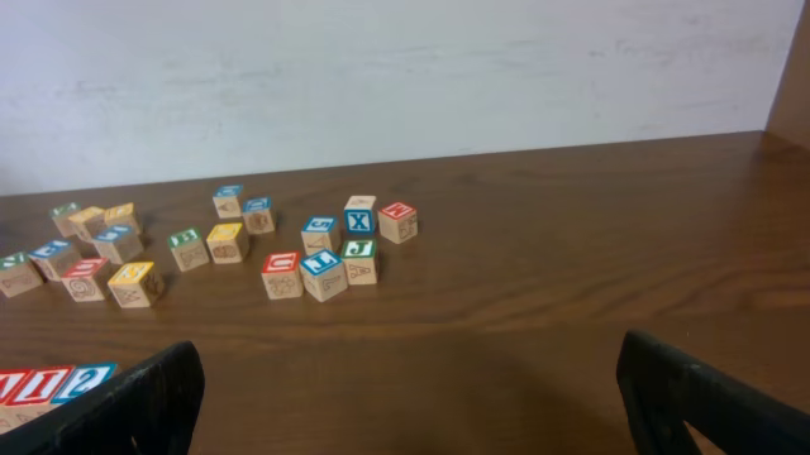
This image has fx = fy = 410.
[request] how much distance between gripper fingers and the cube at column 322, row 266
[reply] 27.2 cm, roughly.
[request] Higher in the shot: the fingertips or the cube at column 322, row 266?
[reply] In the shot, the cube at column 322, row 266 appears higher than the fingertips.
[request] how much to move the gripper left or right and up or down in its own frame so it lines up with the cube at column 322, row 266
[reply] Shift 7.0 cm left and 10.9 cm down.
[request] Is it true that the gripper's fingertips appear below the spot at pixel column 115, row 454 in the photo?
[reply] No.
